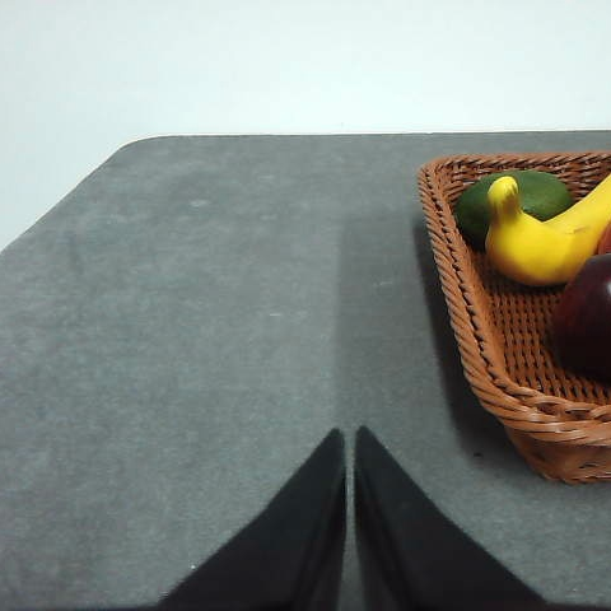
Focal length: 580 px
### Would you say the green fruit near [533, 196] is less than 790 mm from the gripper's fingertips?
Yes

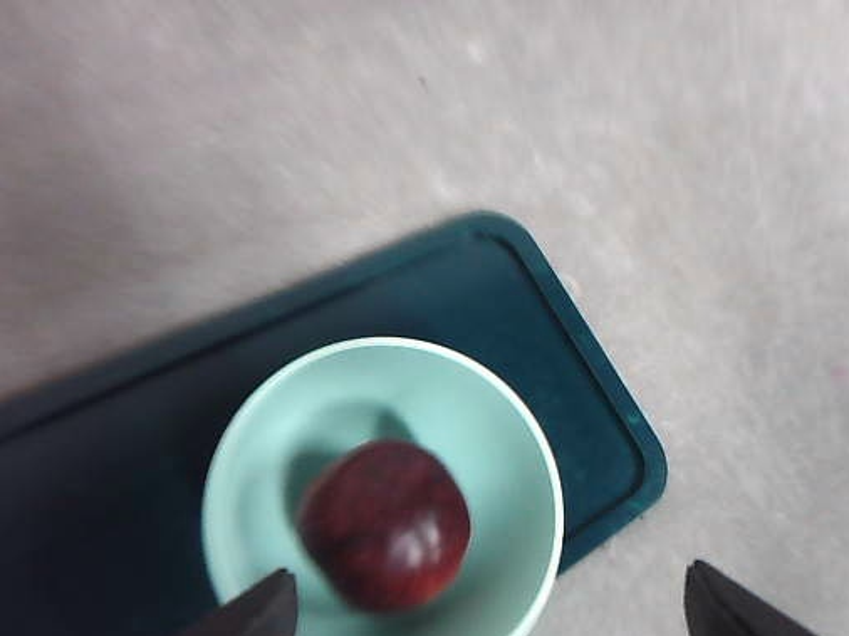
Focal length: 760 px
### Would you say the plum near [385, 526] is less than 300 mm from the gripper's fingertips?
Yes

